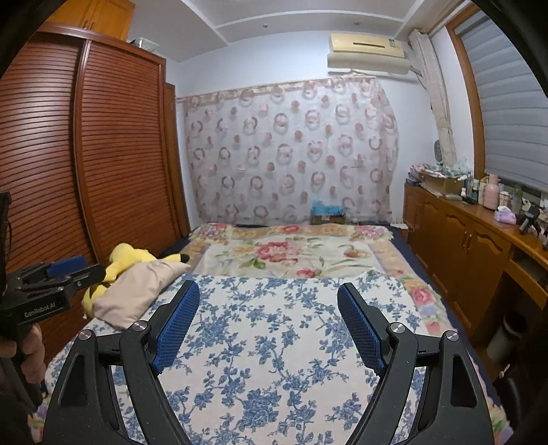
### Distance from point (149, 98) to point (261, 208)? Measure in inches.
Approximately 62.2 in

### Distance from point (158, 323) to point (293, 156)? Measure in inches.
Approximately 84.5 in

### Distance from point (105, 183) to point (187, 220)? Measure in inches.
Approximately 64.6 in

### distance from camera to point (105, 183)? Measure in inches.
Approximately 32.2 in

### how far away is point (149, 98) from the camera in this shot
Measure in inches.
Approximately 40.7 in

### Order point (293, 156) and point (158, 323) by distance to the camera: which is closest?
Point (158, 323)

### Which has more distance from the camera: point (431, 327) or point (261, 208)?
Point (261, 208)

